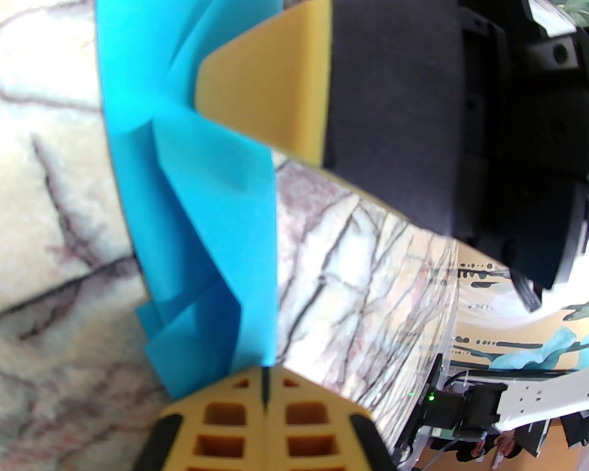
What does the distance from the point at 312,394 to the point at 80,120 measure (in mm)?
87

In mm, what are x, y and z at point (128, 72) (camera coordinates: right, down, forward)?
(-33, -37, 61)

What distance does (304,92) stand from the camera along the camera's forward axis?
0.051 m

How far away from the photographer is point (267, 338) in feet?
0.315

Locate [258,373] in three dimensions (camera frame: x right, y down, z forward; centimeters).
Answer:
(-0.2, 4.2, 8.1)

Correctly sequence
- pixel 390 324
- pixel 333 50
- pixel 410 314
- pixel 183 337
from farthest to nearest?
pixel 410 314 → pixel 390 324 → pixel 183 337 → pixel 333 50

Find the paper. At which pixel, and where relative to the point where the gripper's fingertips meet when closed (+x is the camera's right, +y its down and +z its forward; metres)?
(197, 220), offset (-0.013, -0.047, -0.014)

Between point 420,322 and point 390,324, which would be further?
point 420,322

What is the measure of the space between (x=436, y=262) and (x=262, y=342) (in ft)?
0.997

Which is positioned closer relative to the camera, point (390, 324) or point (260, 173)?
point (260, 173)

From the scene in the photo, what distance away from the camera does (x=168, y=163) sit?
7.1cm

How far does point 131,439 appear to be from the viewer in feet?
0.203

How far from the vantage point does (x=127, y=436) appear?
61 millimetres

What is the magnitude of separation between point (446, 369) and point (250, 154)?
0.747m

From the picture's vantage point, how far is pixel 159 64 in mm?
67

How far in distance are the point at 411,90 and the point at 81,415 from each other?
0.339 feet

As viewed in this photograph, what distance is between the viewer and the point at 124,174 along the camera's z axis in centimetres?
6.4

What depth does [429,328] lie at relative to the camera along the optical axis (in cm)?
31.8
